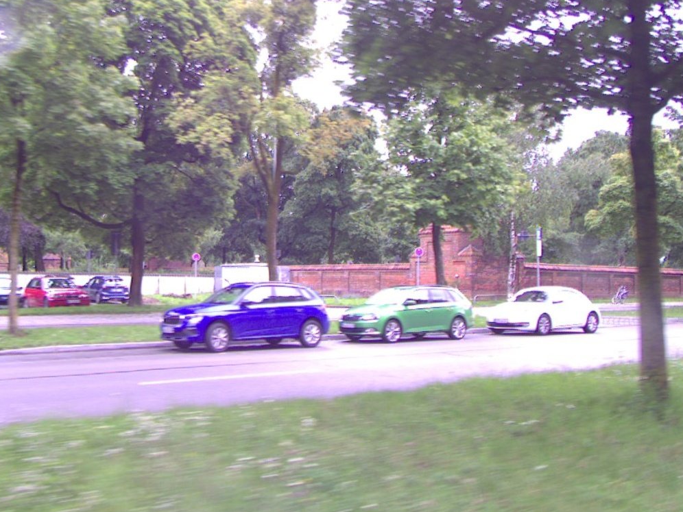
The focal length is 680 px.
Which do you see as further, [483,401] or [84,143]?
[84,143]

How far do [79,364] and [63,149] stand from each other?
25.0 feet

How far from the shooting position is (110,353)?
12.5 meters

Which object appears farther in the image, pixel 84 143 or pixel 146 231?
pixel 146 231

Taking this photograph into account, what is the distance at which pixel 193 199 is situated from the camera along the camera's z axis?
2512 centimetres

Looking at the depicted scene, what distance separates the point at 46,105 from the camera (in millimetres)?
16989

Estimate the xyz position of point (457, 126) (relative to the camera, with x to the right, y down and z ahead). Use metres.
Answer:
(3.58, -3.97, 22.54)

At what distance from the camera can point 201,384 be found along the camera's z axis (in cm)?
893

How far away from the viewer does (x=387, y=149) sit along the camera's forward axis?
22.9m

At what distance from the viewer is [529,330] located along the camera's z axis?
20899 mm

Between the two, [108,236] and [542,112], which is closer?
[542,112]

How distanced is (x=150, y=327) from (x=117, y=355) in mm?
4505

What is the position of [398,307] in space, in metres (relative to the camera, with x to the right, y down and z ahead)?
(1.46, 1.32, 18.48)

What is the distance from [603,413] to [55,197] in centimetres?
2365

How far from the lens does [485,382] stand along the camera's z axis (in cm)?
800

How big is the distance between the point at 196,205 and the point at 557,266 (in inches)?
1084

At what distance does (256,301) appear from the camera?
15.4 m

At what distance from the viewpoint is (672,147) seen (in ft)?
111

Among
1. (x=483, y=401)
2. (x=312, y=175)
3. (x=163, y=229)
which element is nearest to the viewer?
(x=483, y=401)

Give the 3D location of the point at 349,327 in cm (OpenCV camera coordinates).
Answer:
(16, 182, 1812)

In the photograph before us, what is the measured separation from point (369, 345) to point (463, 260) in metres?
25.0

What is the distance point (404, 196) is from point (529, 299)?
193 inches

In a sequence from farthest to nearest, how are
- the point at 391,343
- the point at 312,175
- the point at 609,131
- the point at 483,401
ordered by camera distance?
the point at 609,131 → the point at 312,175 → the point at 391,343 → the point at 483,401
